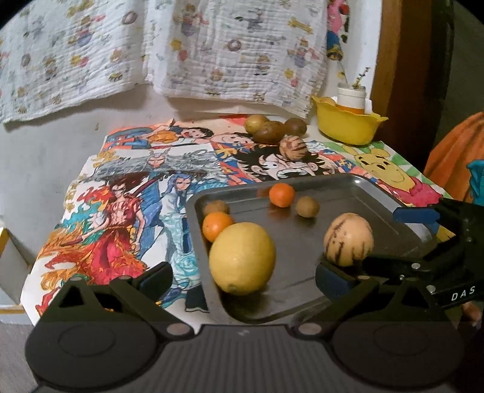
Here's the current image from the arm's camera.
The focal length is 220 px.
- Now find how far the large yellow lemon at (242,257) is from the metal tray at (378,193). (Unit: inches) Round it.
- ~11 in.
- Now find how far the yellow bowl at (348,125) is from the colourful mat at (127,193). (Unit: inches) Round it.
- ~20 in.
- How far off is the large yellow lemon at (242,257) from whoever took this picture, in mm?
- ~158 mm.
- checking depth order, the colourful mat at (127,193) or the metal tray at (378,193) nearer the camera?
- The colourful mat.
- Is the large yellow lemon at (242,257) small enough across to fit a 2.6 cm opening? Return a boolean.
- False
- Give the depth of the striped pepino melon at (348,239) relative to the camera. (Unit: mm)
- ~188 mm.
